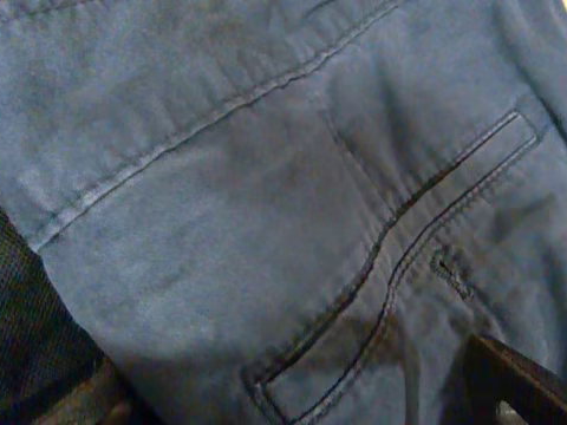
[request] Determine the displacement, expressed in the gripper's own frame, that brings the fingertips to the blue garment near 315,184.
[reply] 0.001 metres left; 0.037 metres up; 0.019 metres forward
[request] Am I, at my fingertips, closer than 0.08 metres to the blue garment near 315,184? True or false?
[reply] true
